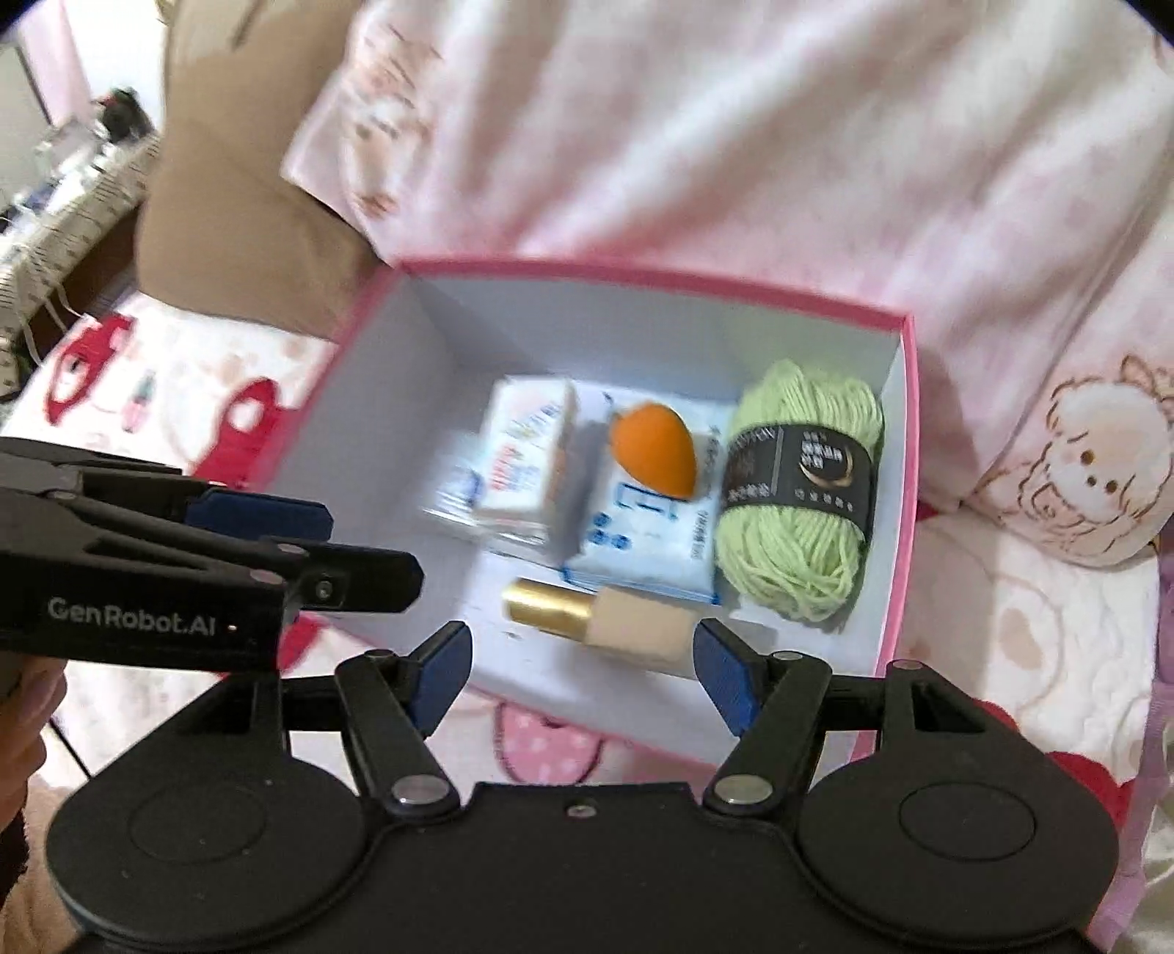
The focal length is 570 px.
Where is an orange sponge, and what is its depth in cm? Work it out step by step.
Position in the image: (650, 439)
Endpoints: (632, 410), (682, 499)
Apparent size = √((682 - 632)² + (499 - 410)²) = 102 px
Actual size ≈ 4.8 cm
Distance from the camera = focal length × actual size / apparent size = 570 × 4.8 / 102 = 26.8 cm
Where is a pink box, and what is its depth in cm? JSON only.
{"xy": [434, 332], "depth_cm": 31.3}
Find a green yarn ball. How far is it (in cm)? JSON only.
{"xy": [797, 561], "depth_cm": 20.5}
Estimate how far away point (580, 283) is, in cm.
26.2
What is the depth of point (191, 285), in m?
0.478
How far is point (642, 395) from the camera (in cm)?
31.8
